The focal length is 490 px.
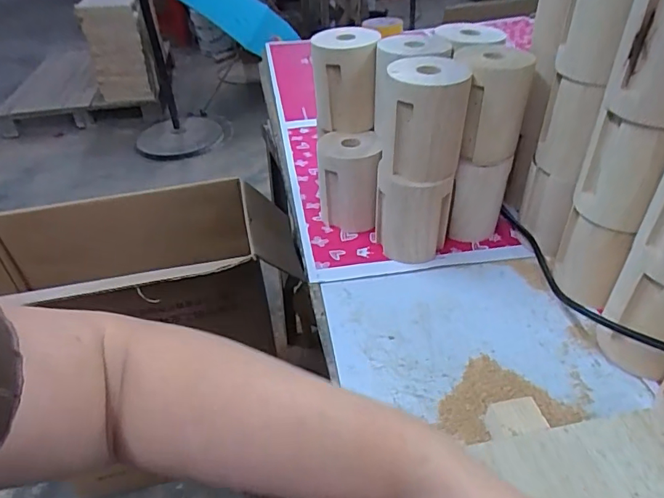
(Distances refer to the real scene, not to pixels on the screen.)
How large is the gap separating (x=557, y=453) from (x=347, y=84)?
0.44m

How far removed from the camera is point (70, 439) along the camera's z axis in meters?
0.24

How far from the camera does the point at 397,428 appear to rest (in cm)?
22.6

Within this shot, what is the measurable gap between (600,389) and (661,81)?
9.96 inches

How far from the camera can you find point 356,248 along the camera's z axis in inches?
22.85

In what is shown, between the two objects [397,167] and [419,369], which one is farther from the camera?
[397,167]

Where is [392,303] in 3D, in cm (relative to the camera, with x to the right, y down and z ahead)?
(6.3, 5.6, 50.7)

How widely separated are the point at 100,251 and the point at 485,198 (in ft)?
2.65

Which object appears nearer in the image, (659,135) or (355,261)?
(659,135)

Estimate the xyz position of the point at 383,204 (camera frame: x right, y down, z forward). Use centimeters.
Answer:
(5.6, -4.9, 53.4)

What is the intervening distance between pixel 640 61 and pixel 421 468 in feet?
1.13

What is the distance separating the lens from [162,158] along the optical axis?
92.52 inches

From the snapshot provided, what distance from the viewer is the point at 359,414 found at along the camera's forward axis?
0.762 feet

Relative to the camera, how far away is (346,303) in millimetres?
510

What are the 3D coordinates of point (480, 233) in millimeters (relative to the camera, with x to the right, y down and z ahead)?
(180, -18, 593)

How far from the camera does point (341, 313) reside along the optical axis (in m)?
0.49

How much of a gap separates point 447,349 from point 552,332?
107mm

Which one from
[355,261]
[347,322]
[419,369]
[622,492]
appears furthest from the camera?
[355,261]

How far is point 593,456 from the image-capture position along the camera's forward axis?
34.2 cm

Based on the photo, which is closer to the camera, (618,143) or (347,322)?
(618,143)

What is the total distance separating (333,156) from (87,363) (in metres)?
0.37

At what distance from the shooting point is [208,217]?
97.5 centimetres

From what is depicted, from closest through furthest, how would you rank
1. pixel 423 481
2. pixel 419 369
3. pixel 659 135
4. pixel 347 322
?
pixel 423 481 → pixel 659 135 → pixel 419 369 → pixel 347 322
